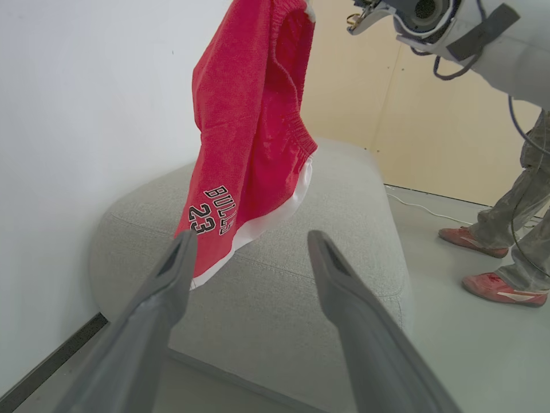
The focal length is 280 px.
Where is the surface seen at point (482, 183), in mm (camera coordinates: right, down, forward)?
(1278, -140, 1775)

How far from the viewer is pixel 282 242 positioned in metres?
0.43

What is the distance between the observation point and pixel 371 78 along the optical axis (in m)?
1.64

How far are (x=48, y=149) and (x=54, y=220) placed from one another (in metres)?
0.12

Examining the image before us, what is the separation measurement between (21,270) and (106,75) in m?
0.35

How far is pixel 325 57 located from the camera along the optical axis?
5.364 ft

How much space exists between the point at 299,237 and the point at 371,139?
1538 millimetres

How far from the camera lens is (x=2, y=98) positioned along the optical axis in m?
0.33

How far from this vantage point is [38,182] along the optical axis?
0.40 metres

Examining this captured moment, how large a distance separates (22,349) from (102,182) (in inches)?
12.69

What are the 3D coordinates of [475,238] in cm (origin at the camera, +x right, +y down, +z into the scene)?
(87.9, 14.2, 126.9)

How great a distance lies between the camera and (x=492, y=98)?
1.55 meters

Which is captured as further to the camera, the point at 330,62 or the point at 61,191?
the point at 330,62

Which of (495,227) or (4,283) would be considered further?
(495,227)

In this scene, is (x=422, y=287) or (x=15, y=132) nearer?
(x=15, y=132)

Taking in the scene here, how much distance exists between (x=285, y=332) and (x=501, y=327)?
0.83 m

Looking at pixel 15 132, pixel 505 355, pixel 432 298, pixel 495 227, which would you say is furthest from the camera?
pixel 495 227

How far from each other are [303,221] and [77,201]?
1.335 feet

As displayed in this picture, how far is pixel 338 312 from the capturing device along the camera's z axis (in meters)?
0.08

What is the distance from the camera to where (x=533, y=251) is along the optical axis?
89.8 cm

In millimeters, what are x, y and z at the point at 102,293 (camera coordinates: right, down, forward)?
(-322, 163, 507)

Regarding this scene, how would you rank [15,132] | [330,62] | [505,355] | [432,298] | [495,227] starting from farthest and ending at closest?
[330,62], [495,227], [432,298], [505,355], [15,132]

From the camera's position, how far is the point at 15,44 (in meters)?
0.32
